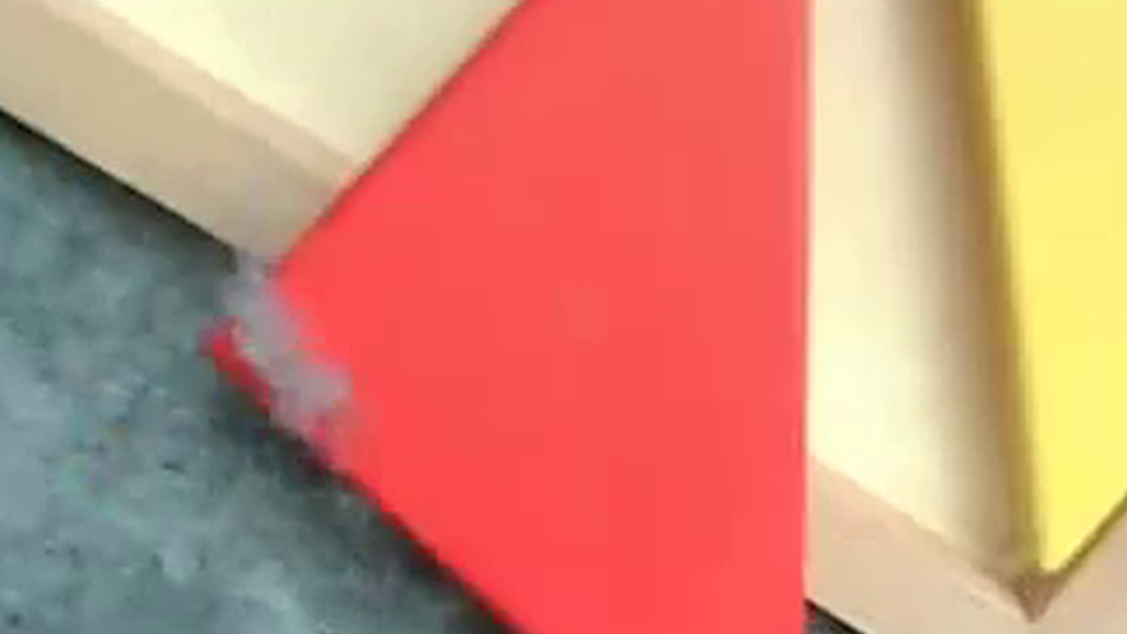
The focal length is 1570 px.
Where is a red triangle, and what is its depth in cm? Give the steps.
Position in the image: (554, 299)
Edges: (317, 224), (807, 229)
Apparent size = √((807 − 317)² + (229 − 224)²) = 490 px
Actual size ≈ 4.0 cm
Distance from the camera = focal length × actual size / apparent size = 1570 × 4.0 / 490 = 12.8 cm
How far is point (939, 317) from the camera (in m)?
0.139
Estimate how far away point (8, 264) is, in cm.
13.9
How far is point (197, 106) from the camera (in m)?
0.128
